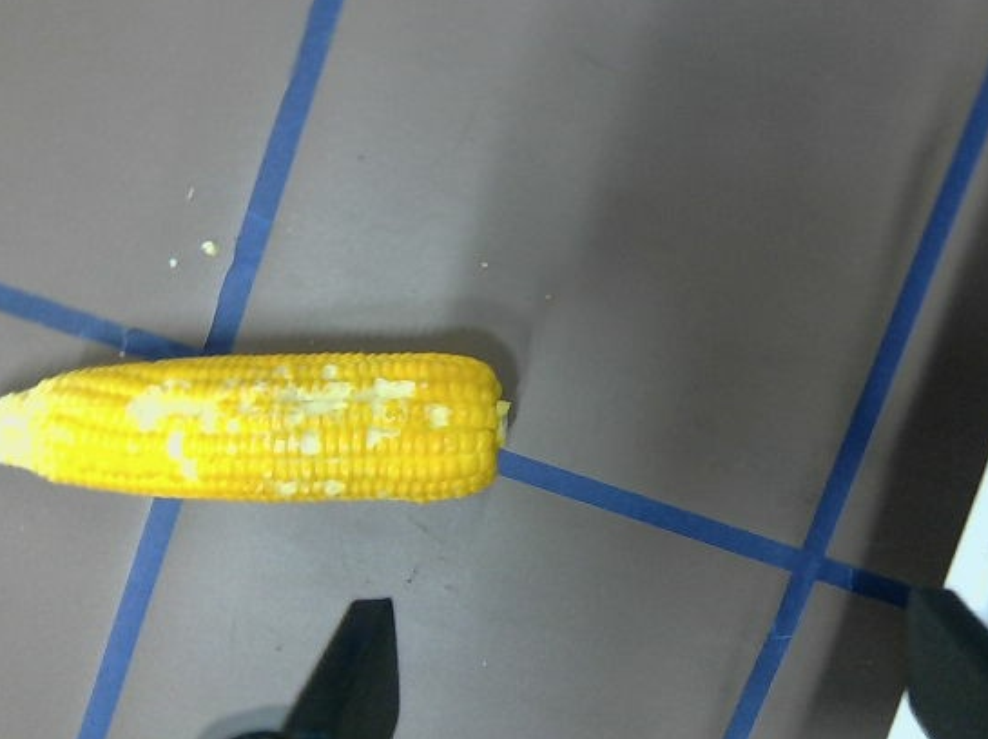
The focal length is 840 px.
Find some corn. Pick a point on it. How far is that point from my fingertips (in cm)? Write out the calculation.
Where the fingertips would meet: pixel (644, 612), depth ~ 16.0 cm
Corn: pixel (269, 426), depth ~ 26.8 cm
Ahead = object depth - fingertip depth = 26.8 - 16.0 = 10.8 cm
Right of the fingertips ~ -11.1 cm
Down from the fingertips ~ -2.1 cm
Distance = sqrt(ahead**2 + right**2 + down**2) = sqrt(10.8**2 + (-11.1)**2 + (-2.1)**2) = 15.6 cm
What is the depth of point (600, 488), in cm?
32.7
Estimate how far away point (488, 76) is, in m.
0.304
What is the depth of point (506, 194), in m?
0.310
